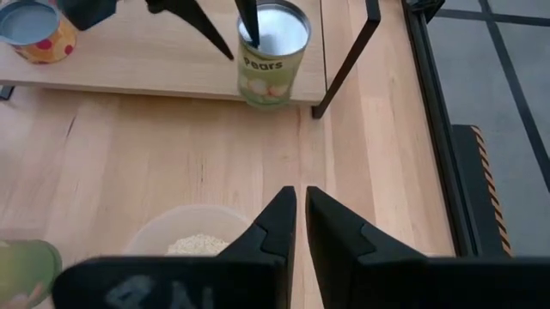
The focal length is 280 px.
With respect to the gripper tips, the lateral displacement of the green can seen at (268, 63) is 1.8cm left.
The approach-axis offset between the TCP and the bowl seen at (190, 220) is 15.2cm.
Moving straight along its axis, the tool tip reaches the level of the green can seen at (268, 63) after 17.5cm.
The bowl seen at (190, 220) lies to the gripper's left.
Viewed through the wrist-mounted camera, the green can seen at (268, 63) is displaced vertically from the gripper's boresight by 4.4cm up.
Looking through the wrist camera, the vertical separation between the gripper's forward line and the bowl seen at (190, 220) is 11.1cm down.
